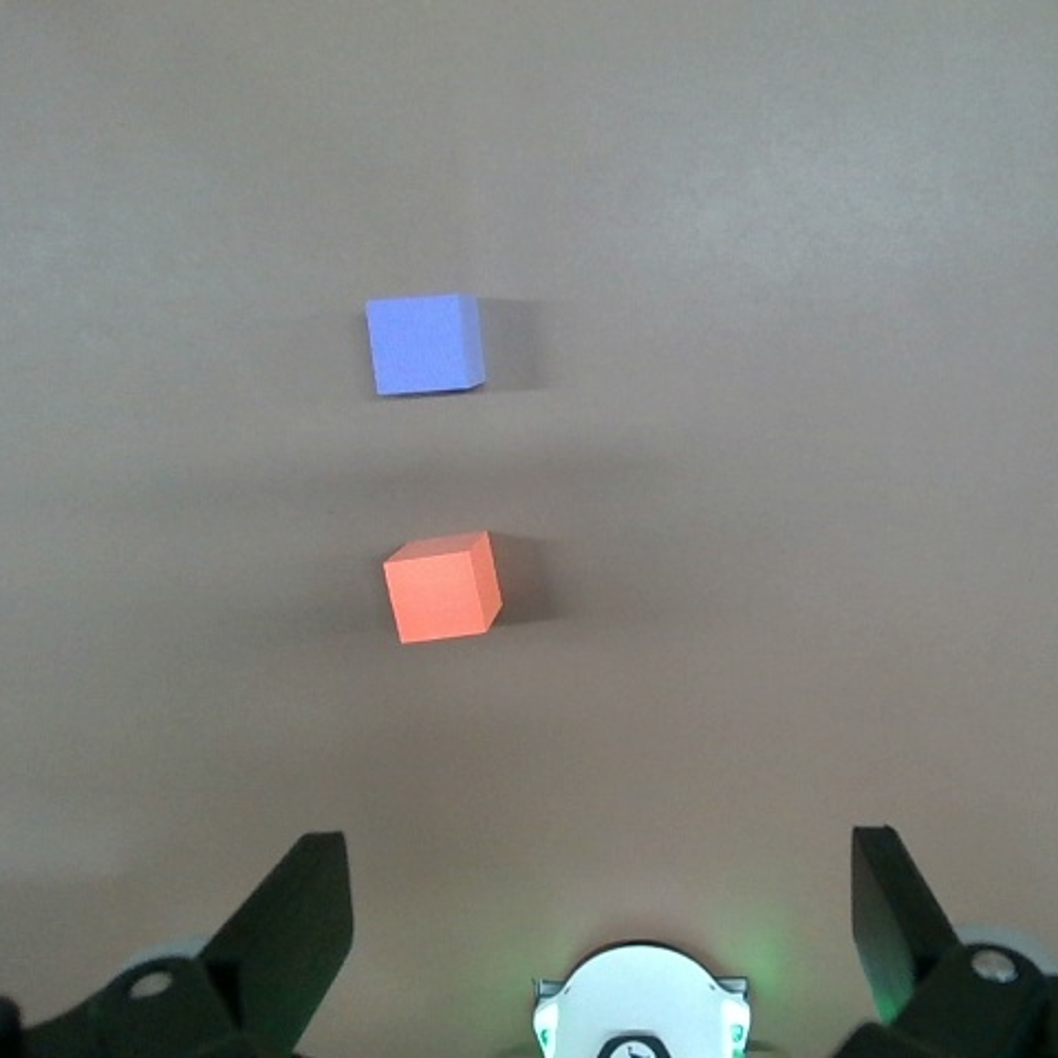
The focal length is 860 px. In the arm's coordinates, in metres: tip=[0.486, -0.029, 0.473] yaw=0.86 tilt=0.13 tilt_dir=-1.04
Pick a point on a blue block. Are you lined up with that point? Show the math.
Blue block: at (424, 340)
Where the gripper would land: (663, 460)
Offset right in the picture ≈ -0.151 m
Offset up in the picture ≈ 0.089 m
Picture right, in the arm's axes = (cos(yaw), sin(yaw)) = (cos(0.86), sin(0.86)) = (0.652, 0.758)
Picture up, in the arm's axes = (-sin(yaw), cos(yaw)) = (-0.758, 0.652)
Move = offset right × picture right + offset up × picture up = -0.151 × (0.652, 0.758) + 0.089 × (-0.758, 0.652) = (-0.166, -0.056) m
Target = tip + move = (0.486, -0.029) + (-0.166, -0.056) = (0.320, -0.085) m
Length of the move = √((-0.166)² + (-0.056)²) = 0.175 m
Lined up (within 0.02 m)? 0.175 ≥ 0.02, so no
